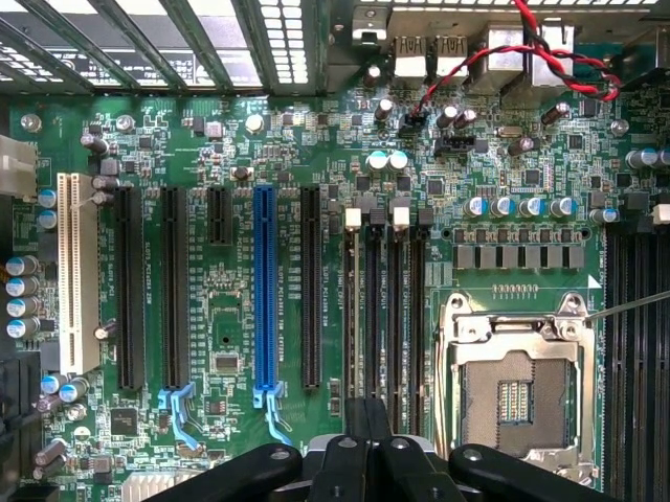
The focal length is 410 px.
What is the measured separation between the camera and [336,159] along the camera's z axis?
191mm

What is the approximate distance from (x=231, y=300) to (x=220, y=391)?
43mm

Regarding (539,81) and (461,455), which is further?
(539,81)

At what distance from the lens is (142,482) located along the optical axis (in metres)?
0.18

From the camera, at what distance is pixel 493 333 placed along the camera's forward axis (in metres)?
0.19

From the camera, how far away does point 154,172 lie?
0.19 metres

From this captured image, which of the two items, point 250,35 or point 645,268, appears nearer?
point 250,35

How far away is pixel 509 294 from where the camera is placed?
0.19 meters

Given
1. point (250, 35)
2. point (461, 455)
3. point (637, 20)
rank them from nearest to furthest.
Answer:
1. point (461, 455)
2. point (250, 35)
3. point (637, 20)

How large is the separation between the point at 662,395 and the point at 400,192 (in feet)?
0.52

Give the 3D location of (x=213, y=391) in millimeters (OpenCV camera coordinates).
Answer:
(-56, 63, 191)

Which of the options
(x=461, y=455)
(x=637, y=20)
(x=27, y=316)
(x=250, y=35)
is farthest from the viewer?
(x=27, y=316)

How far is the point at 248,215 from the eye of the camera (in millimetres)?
190

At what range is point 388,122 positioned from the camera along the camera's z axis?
7.51 inches

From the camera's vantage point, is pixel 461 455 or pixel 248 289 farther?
pixel 248 289

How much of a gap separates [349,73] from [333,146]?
3.5 centimetres

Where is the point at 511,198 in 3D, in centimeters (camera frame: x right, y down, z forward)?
(8.3, -2.7, 19.2)

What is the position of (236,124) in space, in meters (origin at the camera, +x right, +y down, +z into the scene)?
(-0.045, -0.060, 0.189)

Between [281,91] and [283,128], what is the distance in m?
0.02

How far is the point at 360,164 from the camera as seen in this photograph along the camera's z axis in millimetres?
191

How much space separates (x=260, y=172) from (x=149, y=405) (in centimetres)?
12.0

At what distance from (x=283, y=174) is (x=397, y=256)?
0.07 metres

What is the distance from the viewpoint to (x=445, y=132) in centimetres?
19.1
